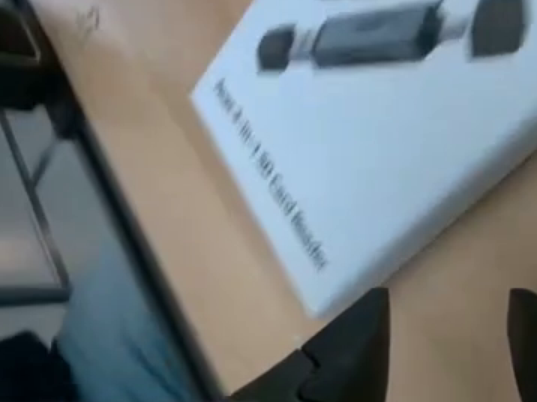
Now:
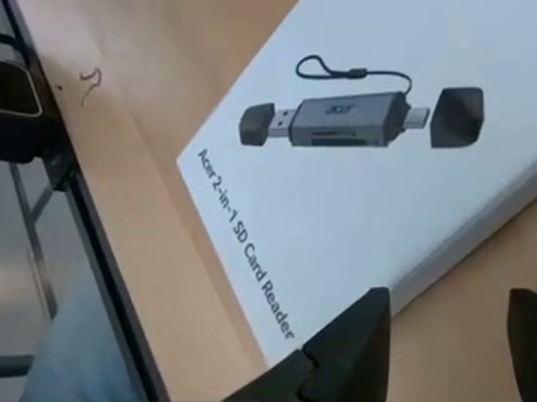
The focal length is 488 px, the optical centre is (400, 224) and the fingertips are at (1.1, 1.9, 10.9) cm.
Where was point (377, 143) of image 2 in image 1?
[410, 58]
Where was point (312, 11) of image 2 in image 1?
out of view
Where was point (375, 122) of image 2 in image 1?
[408, 36]
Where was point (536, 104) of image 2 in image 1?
out of view
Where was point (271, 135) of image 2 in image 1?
[293, 59]
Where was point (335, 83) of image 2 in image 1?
out of view
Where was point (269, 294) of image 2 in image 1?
[300, 226]
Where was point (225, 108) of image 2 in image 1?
[241, 33]
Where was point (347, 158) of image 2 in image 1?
[376, 76]
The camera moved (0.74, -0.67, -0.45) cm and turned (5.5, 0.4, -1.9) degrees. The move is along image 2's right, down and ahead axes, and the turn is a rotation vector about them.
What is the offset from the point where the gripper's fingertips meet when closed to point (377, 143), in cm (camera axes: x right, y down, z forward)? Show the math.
Match in image 1: (410, 58)
Lens distortion: small
Corrected for the turn = (410, 58) rotated by (-5.5, -0.4, 1.9) degrees = (411, 109)
Disparity in x = 411 - 377 = 34 px
Pixels from centre = 411 - 400 = 11 px
Depth = (focal length * move right - pixels from centre * move ahead) / disparity = (488 * 0.74 - 11 * (-0.45)) / 34 = (361.12 - (-4.95)) / 34 = 366.07 / 34 = 10.8 cm
Right of the camera = (x - centre x) * depth / focal length = (377 - 400) * 10.8 / 488 = -0.5 cm
Down from the camera = (y - centre y) * depth / focal length = (143 - 224) * 10.8 / 488 = -1.8 cm
From the fingertips = (right, down, depth) - fingertips = (-0.5, -1.8, 10.8) - (1.1, 1.9, 10.9) = (-1.6, -3.7, -0.1) cm
Is that point where the fingertips would close? no
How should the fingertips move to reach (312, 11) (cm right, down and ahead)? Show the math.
Match in image 1: out of view, so can't triangulate
Depth by eye ≈ 12.8 cm
Right of the camera = (x - centre x) * depth / focal length = (312 - 400) * 12.8 / 488 = -2.3 cm
Down from the camera = (y - centre y) * depth / focal length = (11 - 224) * 12.8 / 488 = -5.6 cm
From the fingertips = (right, down, depth) - fingertips = (-2.3, -5.6, 12.8) - (1.1, 1.9, 10.9) = (-3.4, -7.5, 1.9) cm
Is that point where the fingertips would close? no
